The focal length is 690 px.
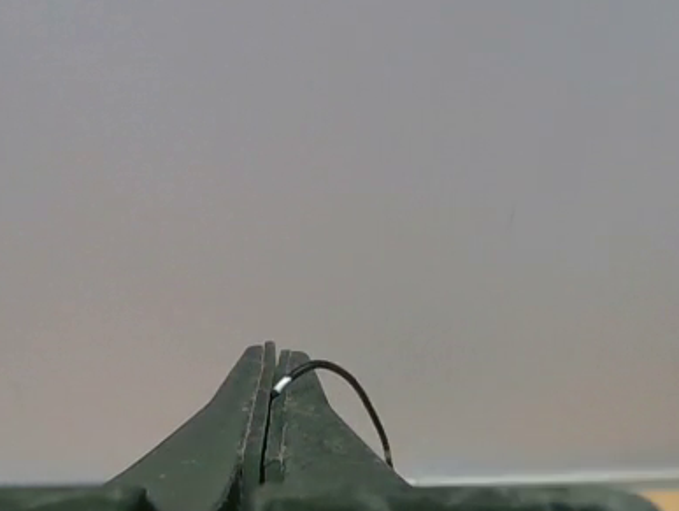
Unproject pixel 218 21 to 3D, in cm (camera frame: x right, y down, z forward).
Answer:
(-8.5, -16.3, 48.3)

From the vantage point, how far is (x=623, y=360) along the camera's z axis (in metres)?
0.74

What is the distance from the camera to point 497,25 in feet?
1.74

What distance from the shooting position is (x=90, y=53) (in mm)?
474

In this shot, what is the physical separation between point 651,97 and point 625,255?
0.15 m

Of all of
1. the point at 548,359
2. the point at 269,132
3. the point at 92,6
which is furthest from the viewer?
the point at 548,359

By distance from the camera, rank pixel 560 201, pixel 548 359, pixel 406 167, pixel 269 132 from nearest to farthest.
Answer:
1. pixel 269 132
2. pixel 406 167
3. pixel 560 201
4. pixel 548 359

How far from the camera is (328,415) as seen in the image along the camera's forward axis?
10.2 centimetres

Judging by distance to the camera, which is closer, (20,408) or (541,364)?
(20,408)

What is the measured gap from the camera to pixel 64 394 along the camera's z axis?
61.4cm

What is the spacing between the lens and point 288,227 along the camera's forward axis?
1.894 ft

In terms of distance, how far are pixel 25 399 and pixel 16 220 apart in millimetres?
184

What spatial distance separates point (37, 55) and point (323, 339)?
341mm

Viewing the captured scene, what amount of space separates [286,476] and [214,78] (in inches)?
18.05

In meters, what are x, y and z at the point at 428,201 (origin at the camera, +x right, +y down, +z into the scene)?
(0.075, -0.046, 0.594)

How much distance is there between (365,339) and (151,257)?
218 millimetres

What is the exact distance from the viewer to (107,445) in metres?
0.66

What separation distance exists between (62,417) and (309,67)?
392 mm

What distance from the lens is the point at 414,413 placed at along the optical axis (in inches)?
28.31

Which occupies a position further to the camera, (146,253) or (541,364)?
(541,364)

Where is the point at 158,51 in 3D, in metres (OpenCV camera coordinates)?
(-0.128, -0.143, 0.484)

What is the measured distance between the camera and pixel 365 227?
0.59 meters

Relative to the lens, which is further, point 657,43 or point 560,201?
point 560,201
